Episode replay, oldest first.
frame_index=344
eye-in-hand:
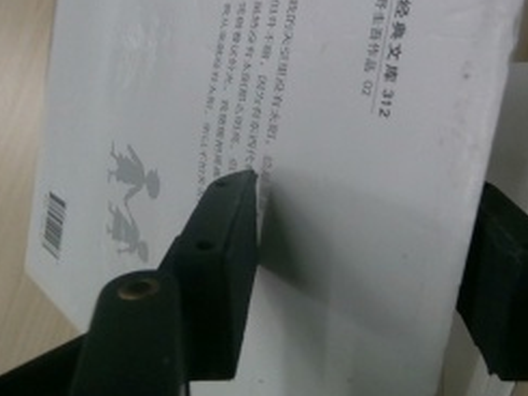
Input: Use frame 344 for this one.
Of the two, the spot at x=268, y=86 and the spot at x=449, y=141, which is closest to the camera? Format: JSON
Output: {"value": "spot at x=449, y=141"}
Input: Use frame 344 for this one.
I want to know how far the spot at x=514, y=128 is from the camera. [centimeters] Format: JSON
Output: {"value_cm": 14.9}
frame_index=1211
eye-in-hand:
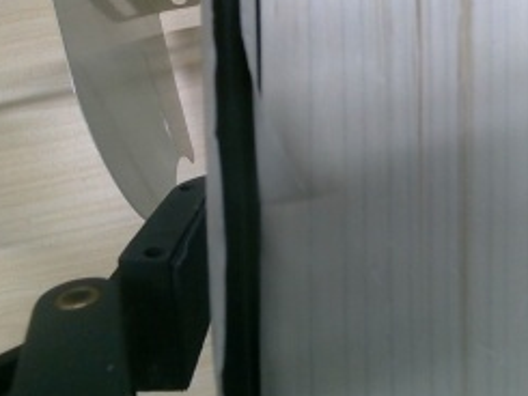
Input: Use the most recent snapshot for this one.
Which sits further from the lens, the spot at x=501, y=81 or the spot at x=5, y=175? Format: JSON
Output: {"value": "spot at x=5, y=175"}
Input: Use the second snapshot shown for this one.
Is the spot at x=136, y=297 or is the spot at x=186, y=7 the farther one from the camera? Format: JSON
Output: {"value": "spot at x=186, y=7"}
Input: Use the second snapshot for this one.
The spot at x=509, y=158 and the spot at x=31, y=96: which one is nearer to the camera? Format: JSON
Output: {"value": "spot at x=509, y=158"}
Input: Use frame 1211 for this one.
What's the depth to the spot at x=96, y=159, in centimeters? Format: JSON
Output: {"value_cm": 25.3}
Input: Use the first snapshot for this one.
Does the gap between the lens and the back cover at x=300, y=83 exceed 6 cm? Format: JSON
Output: {"value": true}
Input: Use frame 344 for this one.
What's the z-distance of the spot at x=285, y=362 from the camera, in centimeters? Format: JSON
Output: {"value_cm": 10.6}
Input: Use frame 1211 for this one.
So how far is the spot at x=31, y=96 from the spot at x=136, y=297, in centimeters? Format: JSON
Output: {"value_cm": 21.2}
